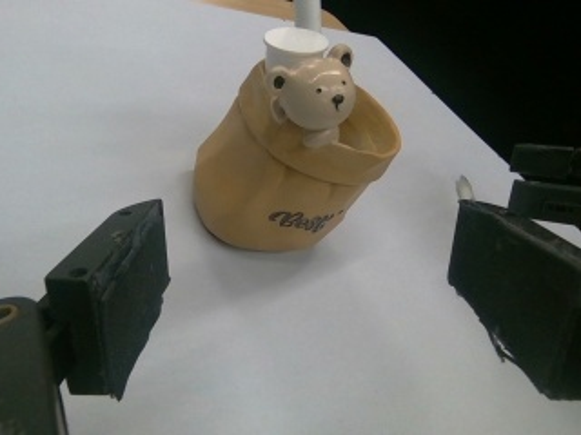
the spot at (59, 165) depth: 178 millimetres
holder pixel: (293, 182)
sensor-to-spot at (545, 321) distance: 75 millimetres
